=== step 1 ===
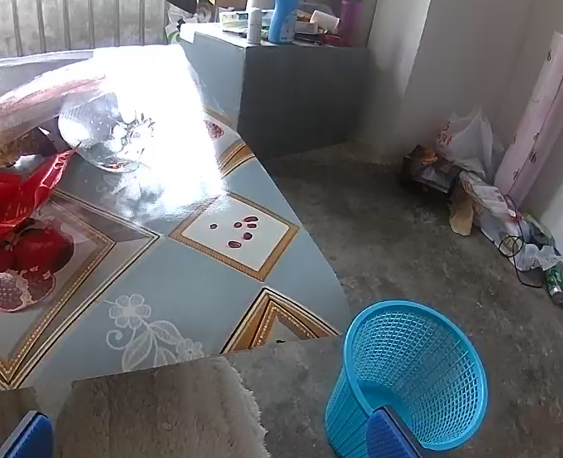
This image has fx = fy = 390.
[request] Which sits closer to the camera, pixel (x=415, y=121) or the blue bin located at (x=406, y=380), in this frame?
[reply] The blue bin located at (x=406, y=380).
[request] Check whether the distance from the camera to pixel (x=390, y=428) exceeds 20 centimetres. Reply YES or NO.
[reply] NO.
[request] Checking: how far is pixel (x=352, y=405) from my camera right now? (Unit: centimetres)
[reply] Around 49.5 centimetres.
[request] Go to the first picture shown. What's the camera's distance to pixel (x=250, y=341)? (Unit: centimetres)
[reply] Around 19.1 centimetres.
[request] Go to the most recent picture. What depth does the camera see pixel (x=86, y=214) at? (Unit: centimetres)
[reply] Around 24.3 centimetres.
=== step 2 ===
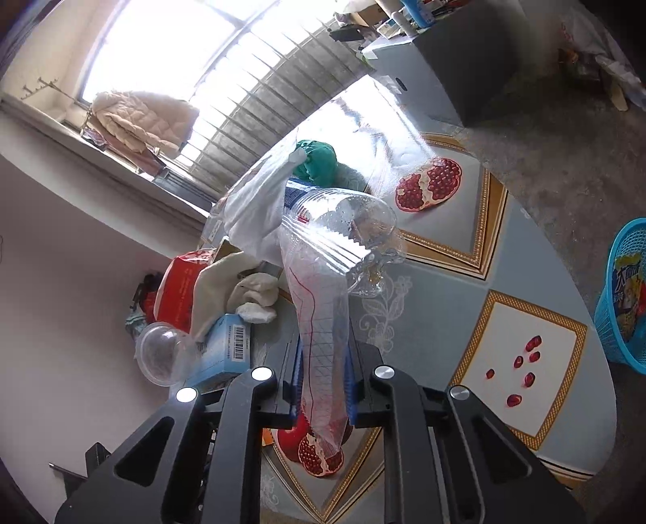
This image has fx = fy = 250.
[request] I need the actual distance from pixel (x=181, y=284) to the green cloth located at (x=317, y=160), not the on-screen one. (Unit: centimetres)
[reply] Around 24.0 centimetres.
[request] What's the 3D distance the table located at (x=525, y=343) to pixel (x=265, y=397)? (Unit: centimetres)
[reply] Around 12.4 centimetres.
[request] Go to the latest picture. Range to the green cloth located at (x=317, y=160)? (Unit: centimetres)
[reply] Around 23.8 centimetres.
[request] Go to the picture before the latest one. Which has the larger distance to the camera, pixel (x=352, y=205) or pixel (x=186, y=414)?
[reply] Pixel (x=352, y=205).
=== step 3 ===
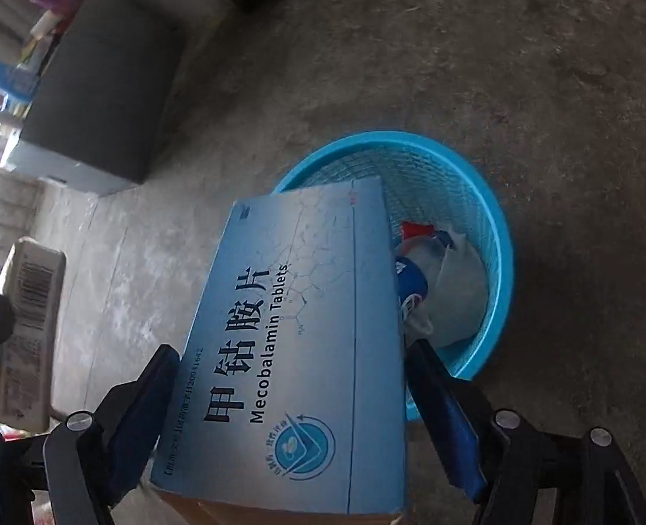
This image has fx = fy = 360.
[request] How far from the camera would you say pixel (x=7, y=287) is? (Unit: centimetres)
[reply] Around 9.6 centimetres.
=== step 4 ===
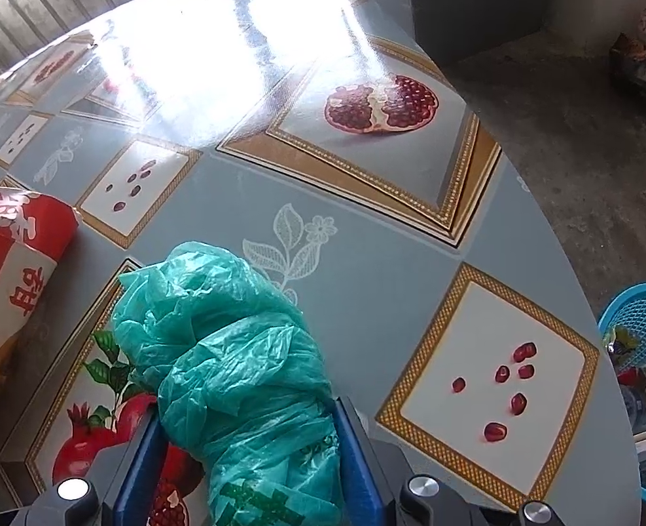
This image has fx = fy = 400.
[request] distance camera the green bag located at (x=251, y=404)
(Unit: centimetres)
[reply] Around 9.5 centimetres.
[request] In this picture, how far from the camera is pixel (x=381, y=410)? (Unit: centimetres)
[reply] Around 12.8 centimetres.
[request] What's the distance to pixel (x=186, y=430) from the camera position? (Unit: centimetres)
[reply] Around 9.2 centimetres.
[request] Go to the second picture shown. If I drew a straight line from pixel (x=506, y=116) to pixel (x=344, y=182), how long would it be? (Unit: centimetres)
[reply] Around 87.8 centimetres.
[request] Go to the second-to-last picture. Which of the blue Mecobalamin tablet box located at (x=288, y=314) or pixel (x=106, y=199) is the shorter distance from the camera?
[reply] The blue Mecobalamin tablet box located at (x=288, y=314).
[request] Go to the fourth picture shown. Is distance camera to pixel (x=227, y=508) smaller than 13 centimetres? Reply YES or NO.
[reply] YES.
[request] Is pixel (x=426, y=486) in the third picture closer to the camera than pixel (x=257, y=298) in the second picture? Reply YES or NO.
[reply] NO.
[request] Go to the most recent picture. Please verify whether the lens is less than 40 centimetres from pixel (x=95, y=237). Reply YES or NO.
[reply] YES.
